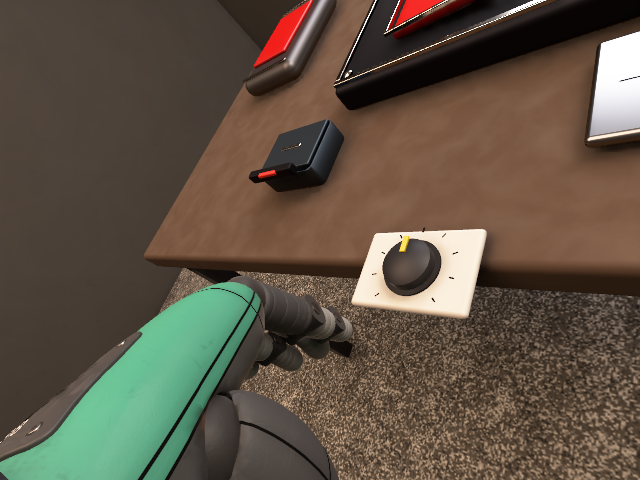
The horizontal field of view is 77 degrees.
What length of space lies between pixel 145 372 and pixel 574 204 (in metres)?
0.37

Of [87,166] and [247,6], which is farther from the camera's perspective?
[247,6]

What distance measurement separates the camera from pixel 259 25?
9.234 feet

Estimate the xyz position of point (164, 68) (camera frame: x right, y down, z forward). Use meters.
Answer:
(-0.966, -1.065, 2.482)

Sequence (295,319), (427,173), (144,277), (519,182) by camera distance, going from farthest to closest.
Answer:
1. (144,277)
2. (427,173)
3. (519,182)
4. (295,319)

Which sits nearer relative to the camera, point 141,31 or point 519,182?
point 519,182

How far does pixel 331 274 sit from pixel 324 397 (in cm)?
92.3

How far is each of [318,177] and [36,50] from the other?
2.19 m

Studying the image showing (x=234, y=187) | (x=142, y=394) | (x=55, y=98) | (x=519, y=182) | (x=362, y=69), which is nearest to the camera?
(x=142, y=394)

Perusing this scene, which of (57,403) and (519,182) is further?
(519,182)

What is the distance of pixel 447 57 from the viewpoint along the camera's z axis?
20.08 inches

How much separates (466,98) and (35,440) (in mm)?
537

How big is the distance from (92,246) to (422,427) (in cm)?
193.2

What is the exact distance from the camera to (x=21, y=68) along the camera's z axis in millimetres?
1972

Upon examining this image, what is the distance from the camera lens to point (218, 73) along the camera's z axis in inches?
108.27

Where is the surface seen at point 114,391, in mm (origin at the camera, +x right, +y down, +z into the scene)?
(-42, 31, 81)

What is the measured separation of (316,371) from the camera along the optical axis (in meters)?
1.41

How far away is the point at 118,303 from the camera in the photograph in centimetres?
226.6

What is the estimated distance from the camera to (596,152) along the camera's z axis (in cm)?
35.6

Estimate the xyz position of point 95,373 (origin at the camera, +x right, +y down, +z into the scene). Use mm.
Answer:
(-50, 30, 90)

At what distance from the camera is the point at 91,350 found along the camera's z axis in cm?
216.5

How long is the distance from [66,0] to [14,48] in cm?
39.8

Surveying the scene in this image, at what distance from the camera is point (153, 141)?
7.955ft
